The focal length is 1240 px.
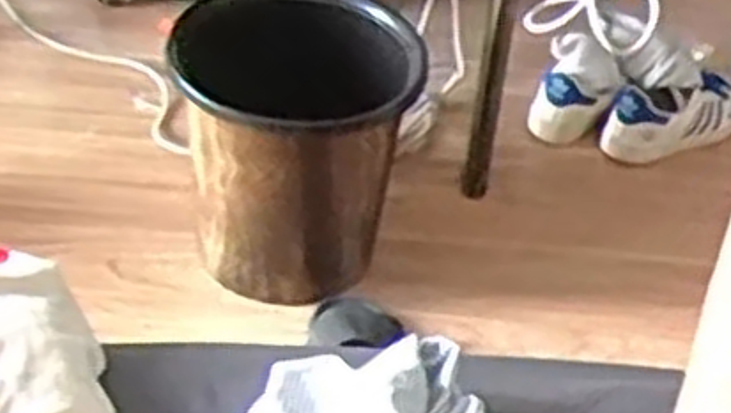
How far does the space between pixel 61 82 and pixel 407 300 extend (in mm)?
621

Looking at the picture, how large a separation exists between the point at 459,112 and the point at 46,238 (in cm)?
57.5

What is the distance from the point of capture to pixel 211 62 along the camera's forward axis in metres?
1.33

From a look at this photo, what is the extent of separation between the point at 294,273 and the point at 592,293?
14.78 inches

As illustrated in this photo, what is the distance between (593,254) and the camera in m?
1.53

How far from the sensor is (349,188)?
4.363ft

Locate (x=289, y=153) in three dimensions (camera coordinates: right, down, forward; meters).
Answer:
(-0.075, -0.052, 1.231)

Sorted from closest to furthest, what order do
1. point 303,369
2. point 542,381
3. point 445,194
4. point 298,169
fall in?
1. point 303,369
2. point 542,381
3. point 298,169
4. point 445,194

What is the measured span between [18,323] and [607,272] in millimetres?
960

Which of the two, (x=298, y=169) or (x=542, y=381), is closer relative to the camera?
(x=542, y=381)

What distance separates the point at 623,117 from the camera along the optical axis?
161.0 centimetres

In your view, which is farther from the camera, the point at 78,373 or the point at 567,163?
the point at 567,163

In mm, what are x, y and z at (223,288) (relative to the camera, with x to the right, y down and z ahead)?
(-159, 92, 1406)

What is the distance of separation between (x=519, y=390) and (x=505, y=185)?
869mm

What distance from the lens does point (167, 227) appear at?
1467mm

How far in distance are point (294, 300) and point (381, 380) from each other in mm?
716

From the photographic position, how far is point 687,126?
164.3cm

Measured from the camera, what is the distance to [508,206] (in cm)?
157.5

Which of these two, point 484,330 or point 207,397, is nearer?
point 207,397

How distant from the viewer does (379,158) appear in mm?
1343

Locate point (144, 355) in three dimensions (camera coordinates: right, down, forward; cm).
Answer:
(-13.5, 9.1, 76.9)

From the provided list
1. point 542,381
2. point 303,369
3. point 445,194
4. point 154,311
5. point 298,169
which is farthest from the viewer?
point 445,194

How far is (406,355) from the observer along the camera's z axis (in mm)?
695
